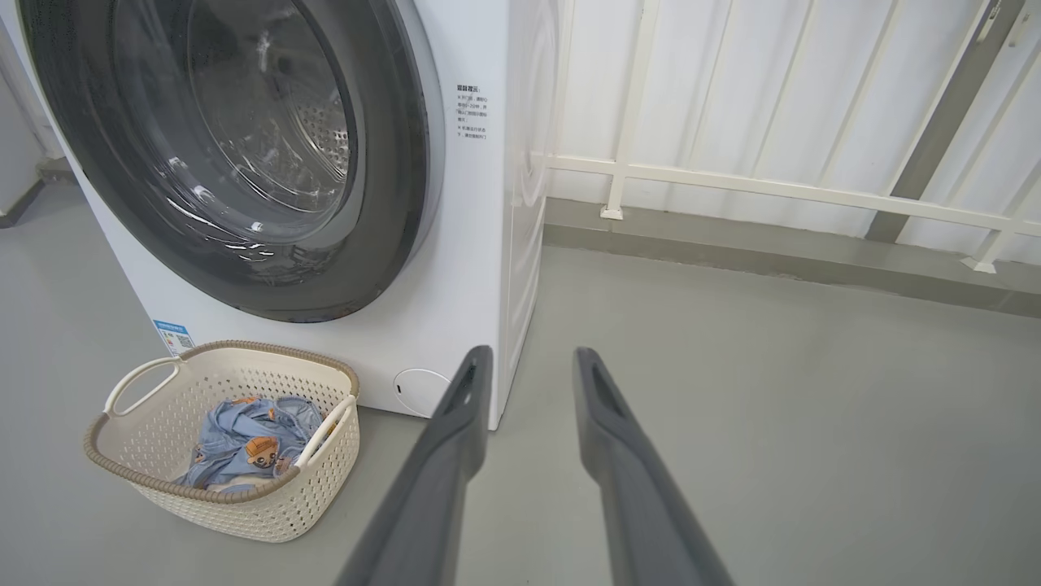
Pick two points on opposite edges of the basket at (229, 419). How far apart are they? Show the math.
Real span ≈ 23.9 cm
Edge pixels: (195, 522), (255, 343)
Span in pixels = √((255 − 195)² + (522 − 343)²) = 189 px
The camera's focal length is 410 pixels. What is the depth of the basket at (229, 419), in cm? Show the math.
Distance from the camera = focal length × real span / span in pixels = 410 × 23.9 / 189 = 51.8 cm
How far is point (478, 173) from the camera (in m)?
0.394
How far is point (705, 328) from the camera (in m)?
0.893
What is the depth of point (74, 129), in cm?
41.7
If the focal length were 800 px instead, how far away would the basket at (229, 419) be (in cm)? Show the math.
Distance from the camera = focal length × real span / span in pixels = 800 × 23.9 / 189 = 101.2 cm
